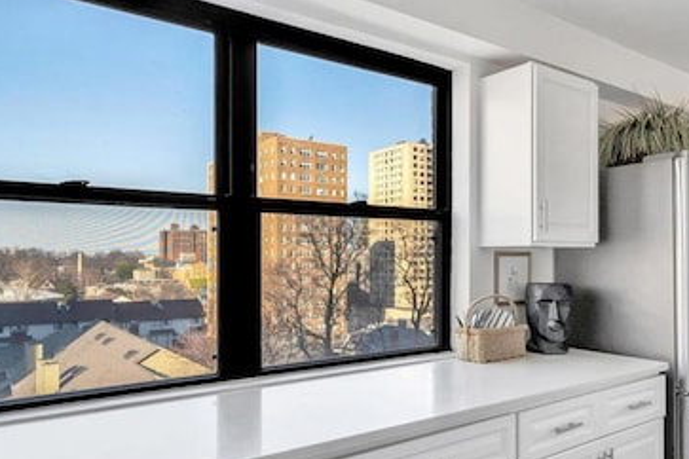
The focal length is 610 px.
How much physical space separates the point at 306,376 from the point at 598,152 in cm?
173

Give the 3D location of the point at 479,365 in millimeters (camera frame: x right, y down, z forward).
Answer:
(555, 557, 2439)

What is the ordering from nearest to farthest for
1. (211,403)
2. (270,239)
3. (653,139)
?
(211,403) → (270,239) → (653,139)

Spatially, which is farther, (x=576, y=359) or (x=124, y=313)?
(x=576, y=359)

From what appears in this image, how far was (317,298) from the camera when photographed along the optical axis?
242 cm

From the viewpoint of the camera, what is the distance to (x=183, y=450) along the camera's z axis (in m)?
1.45

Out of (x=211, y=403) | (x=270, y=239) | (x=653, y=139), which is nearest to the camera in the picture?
(x=211, y=403)

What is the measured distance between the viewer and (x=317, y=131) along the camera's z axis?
8.05 ft

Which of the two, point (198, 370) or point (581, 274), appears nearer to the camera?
point (198, 370)

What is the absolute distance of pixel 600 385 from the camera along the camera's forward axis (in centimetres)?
213

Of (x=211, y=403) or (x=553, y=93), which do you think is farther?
(x=553, y=93)

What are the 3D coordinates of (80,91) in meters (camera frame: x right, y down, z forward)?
(-0.80, -0.42, 2.00)

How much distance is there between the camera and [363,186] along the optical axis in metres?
2.56

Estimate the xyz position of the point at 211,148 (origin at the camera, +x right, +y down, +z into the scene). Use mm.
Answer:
(-452, -278, 2212)

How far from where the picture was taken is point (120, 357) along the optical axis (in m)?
2.01

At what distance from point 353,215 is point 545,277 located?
43.3 inches

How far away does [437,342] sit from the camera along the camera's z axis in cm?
273

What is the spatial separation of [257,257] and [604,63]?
1993mm

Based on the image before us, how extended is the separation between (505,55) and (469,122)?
33 centimetres

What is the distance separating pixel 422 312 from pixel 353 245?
47 cm

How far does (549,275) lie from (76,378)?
2.11m

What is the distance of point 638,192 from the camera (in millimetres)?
2571

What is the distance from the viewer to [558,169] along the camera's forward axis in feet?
8.34
